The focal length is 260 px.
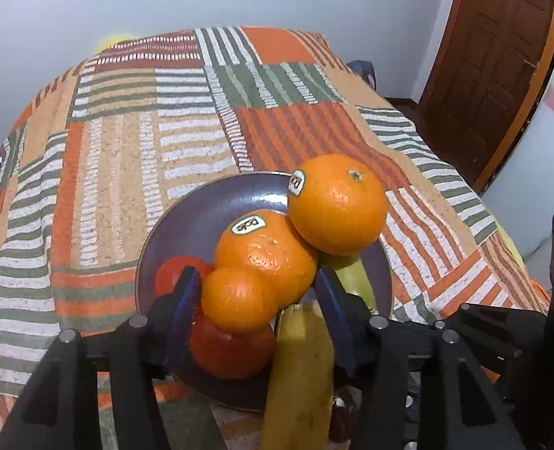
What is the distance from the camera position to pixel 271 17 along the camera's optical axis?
926 millimetres

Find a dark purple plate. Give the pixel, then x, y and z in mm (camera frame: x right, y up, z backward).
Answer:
(193, 226), at (-68, -2, -199)

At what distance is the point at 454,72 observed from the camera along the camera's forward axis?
1.310m

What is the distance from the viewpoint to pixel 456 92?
4.509 ft

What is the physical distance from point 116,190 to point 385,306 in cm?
25.8

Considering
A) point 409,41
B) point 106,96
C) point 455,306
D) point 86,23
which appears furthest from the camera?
point 409,41

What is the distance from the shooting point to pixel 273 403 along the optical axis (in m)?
0.112

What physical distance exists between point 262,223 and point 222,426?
13.9 cm

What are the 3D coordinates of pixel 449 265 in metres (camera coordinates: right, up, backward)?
(0.173, -0.043, -0.213)

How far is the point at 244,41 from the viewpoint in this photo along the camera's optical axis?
0.399 metres

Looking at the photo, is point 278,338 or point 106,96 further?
point 106,96

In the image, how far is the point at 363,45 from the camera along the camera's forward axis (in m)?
1.235

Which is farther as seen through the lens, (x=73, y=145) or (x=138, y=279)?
(x=73, y=145)

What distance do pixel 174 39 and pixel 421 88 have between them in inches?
81.93

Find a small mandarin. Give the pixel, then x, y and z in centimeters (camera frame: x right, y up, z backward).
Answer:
(236,299), at (-1.9, -3.6, -11.7)

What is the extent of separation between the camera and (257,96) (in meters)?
0.332

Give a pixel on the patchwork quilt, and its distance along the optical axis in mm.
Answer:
[126,155], 232 mm

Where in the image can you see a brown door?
(501, 47)

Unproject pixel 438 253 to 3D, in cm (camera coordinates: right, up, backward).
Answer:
(16.3, -3.1, -21.9)

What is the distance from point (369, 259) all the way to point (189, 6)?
1.172 metres

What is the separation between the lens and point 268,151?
0.922 ft
